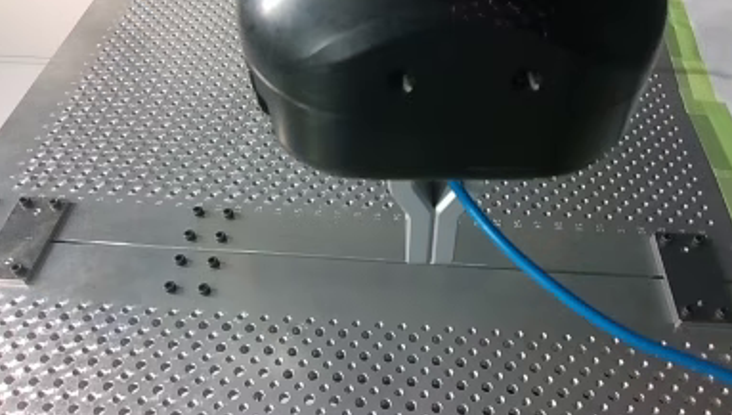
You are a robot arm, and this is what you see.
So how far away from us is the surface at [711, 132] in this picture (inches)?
26.2 in.
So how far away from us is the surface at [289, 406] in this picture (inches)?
17.8 in.
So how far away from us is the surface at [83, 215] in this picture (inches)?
23.2 in.
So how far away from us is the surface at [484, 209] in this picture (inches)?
23.3 in.
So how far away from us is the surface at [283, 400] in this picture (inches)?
18.0 in.
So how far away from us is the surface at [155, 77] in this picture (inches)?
29.2 in.
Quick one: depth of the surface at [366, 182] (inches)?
24.3 in.
